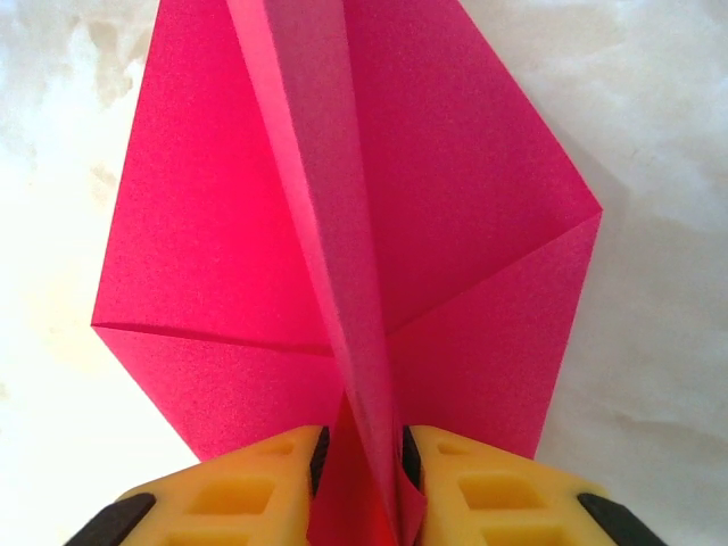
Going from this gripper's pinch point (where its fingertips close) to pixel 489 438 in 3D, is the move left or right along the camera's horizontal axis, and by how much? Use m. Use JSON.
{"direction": "right", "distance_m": 0.026}

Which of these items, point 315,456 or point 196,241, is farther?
point 196,241

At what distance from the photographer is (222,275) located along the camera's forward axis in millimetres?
104

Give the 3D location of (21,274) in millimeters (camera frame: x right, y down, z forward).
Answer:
(-109, -1, 140)

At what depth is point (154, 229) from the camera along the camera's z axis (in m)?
0.107

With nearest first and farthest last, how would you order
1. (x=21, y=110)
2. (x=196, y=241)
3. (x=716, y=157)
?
(x=716, y=157)
(x=196, y=241)
(x=21, y=110)

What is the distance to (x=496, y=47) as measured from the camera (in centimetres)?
8.8

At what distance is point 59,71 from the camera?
0.124 m

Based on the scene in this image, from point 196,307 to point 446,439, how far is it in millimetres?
65

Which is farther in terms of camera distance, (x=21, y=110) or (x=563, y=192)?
(x=21, y=110)

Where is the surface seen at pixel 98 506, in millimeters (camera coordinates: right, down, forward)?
(-85, 73, 142)

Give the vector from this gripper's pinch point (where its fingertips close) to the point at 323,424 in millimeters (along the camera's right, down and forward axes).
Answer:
(-10, -1, 11)

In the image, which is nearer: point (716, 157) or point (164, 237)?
point (716, 157)

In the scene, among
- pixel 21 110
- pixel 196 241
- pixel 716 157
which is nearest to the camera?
pixel 716 157

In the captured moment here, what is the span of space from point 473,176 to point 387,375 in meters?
0.044

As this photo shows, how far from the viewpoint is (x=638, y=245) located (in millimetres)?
84

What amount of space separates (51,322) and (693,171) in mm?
171

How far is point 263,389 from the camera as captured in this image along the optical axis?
10.7cm

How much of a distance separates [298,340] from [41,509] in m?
0.125

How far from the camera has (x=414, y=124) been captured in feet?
0.297

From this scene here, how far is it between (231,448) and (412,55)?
0.101 meters

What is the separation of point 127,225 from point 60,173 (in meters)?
0.041

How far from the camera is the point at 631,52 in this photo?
0.081m

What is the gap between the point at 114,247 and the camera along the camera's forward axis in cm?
11.0

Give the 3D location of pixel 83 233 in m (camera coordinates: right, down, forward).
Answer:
(-0.082, -0.013, 0.129)

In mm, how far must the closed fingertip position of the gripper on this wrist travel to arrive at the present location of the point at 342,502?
15

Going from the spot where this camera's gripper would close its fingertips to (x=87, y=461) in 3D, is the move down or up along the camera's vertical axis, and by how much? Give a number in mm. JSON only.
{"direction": "down", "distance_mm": 23}
